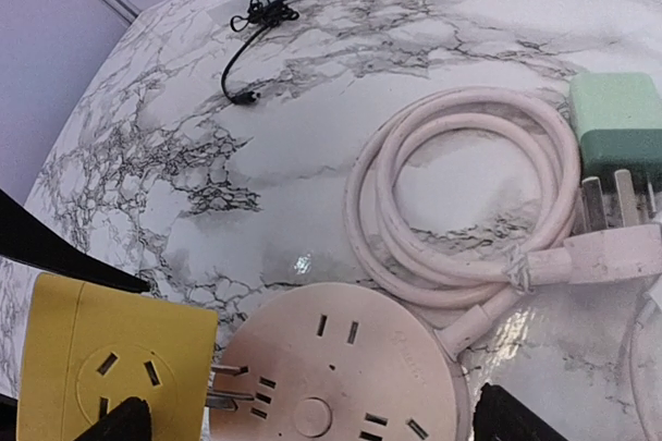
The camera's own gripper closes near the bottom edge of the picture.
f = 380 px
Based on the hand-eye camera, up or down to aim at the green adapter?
up
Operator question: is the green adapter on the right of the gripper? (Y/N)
Y
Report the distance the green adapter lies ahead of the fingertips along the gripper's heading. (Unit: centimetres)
approx. 5.2 centimetres
